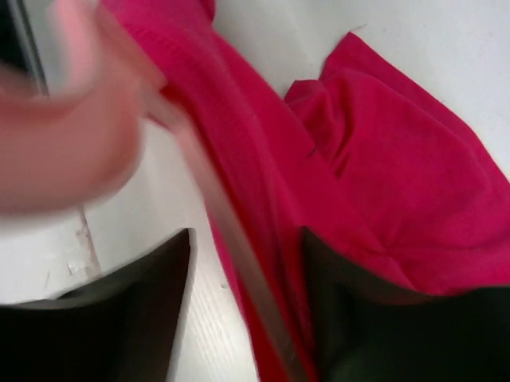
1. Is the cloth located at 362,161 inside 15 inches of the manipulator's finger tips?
Yes.
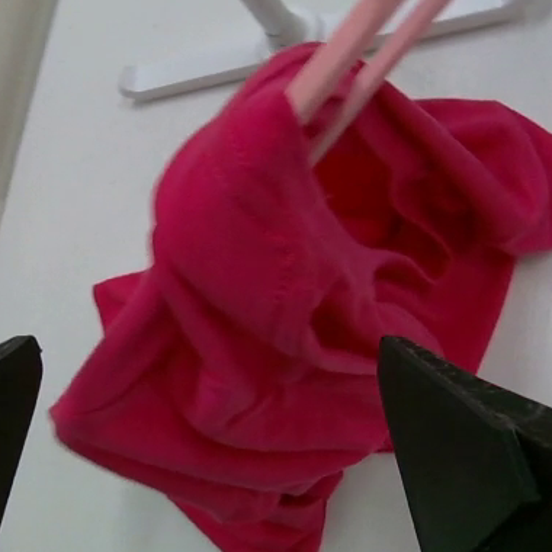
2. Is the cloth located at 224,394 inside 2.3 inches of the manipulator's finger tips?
Yes.
